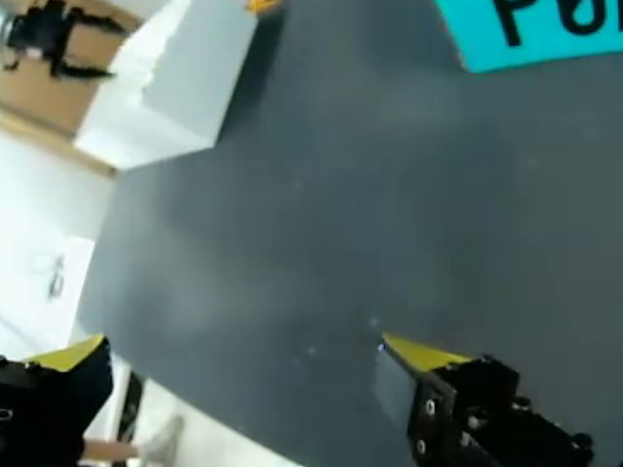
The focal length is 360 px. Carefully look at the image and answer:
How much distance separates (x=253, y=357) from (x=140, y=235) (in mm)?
375

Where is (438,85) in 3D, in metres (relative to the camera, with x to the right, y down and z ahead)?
(0.133, -0.144, 0.326)

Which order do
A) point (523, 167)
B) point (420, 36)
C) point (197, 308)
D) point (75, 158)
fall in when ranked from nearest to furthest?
1. point (523, 167)
2. point (420, 36)
3. point (197, 308)
4. point (75, 158)

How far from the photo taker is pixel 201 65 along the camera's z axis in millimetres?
510

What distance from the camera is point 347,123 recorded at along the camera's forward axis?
38.7cm

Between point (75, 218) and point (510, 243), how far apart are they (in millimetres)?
1638

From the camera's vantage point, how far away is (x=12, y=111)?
1.013 m

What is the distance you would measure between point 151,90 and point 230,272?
281mm

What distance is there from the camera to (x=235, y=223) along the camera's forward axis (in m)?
0.448

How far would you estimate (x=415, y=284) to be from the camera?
28.6 centimetres

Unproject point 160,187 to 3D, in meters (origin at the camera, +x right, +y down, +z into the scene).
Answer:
(-0.273, -0.083, 0.611)

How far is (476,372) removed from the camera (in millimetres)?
80

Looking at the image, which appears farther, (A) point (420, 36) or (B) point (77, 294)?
(B) point (77, 294)

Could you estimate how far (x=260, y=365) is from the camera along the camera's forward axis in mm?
350

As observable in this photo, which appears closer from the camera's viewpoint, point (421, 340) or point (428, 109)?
point (421, 340)

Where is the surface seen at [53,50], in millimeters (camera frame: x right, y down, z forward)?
(-361, -268, 371)

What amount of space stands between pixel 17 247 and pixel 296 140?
4.641 ft

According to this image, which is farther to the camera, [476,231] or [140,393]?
[140,393]

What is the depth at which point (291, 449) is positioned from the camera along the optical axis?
0.294 meters

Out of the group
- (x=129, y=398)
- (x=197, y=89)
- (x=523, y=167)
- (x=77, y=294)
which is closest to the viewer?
(x=523, y=167)

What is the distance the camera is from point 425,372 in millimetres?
85

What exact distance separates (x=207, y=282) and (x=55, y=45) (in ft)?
1.349

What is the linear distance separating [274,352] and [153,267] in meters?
0.297
